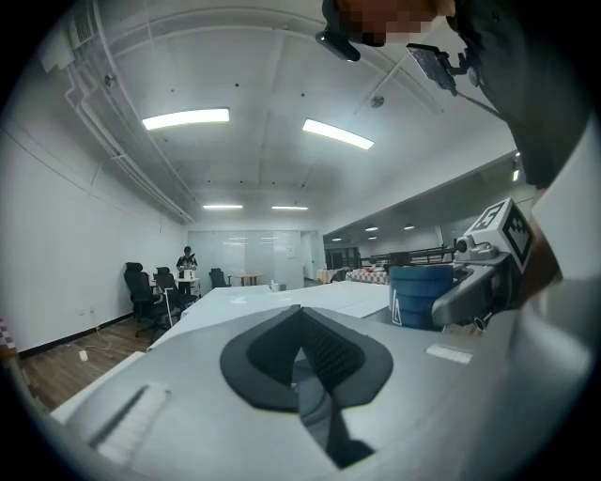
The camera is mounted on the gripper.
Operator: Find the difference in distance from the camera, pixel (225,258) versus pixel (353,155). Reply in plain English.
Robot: Taking pixel (353,155) as the reference, pixel (225,258) is farther away by 1.46 metres.
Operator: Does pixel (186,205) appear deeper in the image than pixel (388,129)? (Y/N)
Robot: Y
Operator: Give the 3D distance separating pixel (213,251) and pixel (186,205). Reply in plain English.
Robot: Straight-line distance, pixel (213,251) to pixel (186,205): 2.05 metres.
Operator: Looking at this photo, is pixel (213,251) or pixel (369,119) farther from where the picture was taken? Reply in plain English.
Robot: As for pixel (213,251) and pixel (369,119), the farther away is pixel (213,251).
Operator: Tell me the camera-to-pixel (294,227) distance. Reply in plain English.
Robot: The estimated depth of pixel (294,227) from the camera is 6.09 metres.
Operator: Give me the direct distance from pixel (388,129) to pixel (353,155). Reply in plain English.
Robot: As the crow flies, pixel (388,129) to pixel (353,155) is 1.22 metres.
